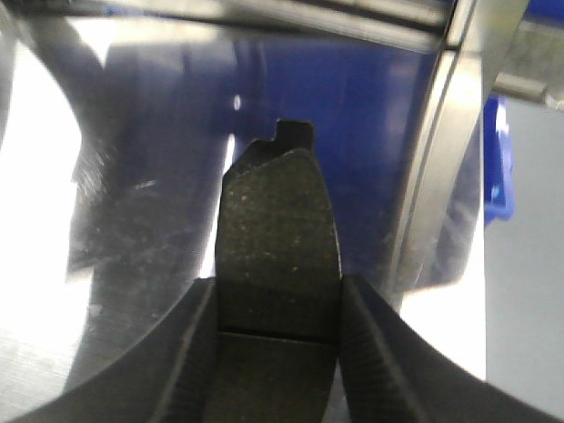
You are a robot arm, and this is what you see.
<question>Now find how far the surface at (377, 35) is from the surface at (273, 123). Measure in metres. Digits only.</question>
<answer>0.19</answer>
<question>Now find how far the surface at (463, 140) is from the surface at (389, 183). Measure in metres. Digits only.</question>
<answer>0.09</answer>
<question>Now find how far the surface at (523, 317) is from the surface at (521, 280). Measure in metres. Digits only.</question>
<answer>0.09</answer>
